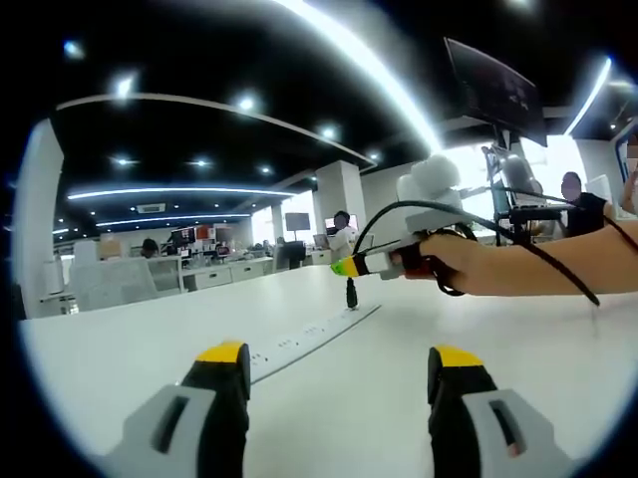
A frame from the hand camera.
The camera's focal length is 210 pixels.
(1) Tell me how far into the scene the surface at 421,88 sits, measured from the camera. Measure in cm. Digits only.
Solution: 214
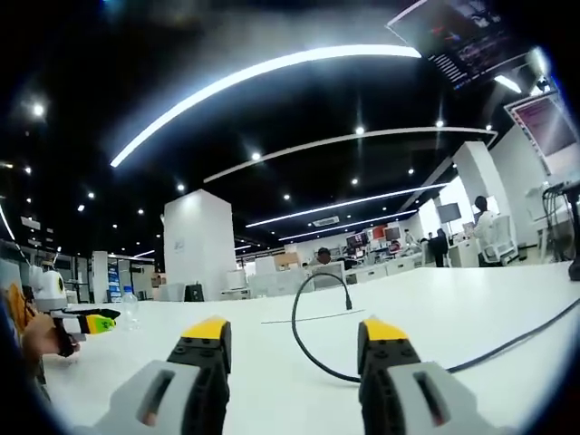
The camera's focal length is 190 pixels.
(2) Tell me how far into the scene the surface at 409,290 sits, measured from the camera. Measure in cm. Digits only.
Solution: 53
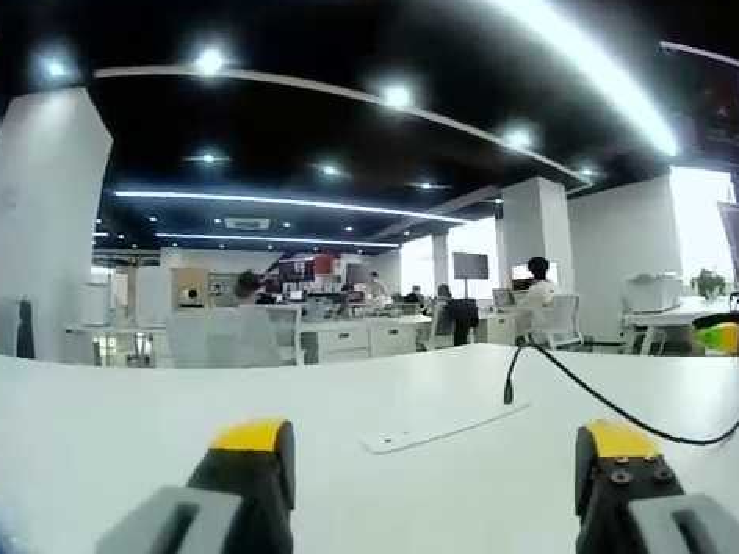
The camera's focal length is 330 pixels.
(3) Tell me how far into the scene the surface at 699,226 sits, measured from the camera. Measure in cm. Digits only.
Solution: 275
